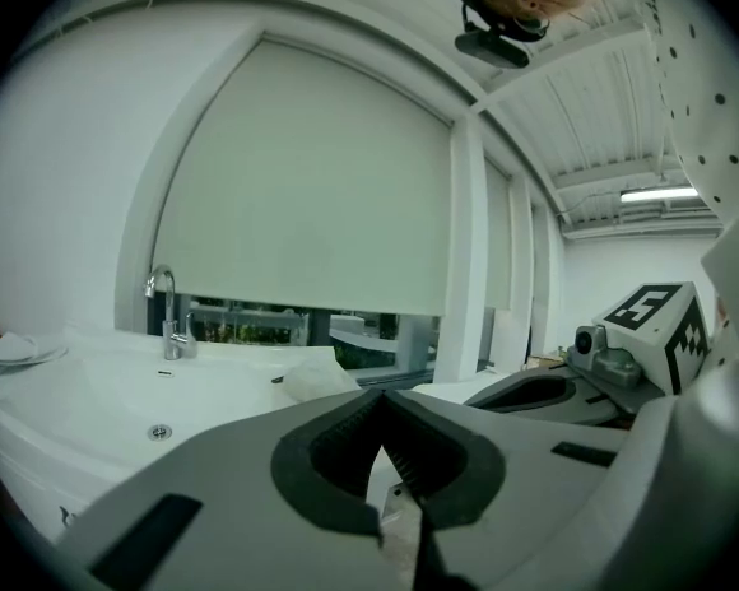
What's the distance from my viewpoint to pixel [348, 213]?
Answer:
89 centimetres
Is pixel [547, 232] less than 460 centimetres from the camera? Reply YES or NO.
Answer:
YES
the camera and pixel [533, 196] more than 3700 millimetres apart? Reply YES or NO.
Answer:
NO
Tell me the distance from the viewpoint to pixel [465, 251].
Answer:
114 centimetres
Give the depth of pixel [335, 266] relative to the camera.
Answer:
87 centimetres
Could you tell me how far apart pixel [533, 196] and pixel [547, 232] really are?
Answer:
54 centimetres
